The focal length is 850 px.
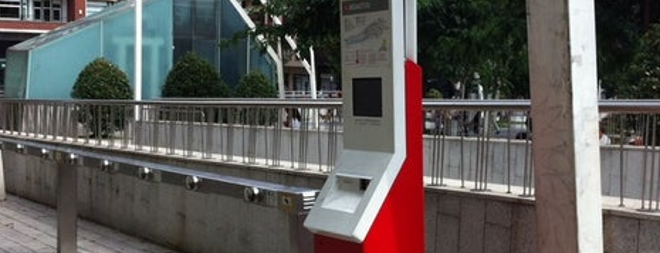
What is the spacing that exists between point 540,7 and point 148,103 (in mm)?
8023

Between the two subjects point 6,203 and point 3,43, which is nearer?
point 6,203

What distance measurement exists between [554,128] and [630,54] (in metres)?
11.1

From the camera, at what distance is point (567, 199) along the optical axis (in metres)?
2.84

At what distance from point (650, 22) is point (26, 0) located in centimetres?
5572

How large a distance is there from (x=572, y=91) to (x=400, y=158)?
121 centimetres

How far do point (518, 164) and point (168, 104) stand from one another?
5.37 meters

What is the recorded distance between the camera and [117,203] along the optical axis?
10411 mm

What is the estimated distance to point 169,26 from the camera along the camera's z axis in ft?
103

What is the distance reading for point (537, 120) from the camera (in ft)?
9.60

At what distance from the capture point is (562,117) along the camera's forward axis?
283 cm

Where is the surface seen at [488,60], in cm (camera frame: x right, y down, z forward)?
(286, -119, 1530)

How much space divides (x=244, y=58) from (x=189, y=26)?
2675mm

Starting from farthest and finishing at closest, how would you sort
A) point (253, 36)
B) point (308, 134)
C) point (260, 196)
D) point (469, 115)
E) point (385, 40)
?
point (253, 36), point (308, 134), point (469, 115), point (260, 196), point (385, 40)

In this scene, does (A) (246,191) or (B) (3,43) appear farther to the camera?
(B) (3,43)

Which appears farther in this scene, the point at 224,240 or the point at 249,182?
the point at 224,240

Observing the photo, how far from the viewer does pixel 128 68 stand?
30.2 meters

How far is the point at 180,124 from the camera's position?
970 cm

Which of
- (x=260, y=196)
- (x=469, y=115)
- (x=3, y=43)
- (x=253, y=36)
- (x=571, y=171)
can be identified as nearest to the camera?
(x=571, y=171)

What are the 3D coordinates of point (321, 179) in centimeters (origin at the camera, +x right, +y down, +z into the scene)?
(-7, 45, 719)

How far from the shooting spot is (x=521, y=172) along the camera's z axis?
552cm

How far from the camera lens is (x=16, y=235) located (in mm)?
9662

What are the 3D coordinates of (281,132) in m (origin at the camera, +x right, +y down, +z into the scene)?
(-0.46, 0.06, 8.09)
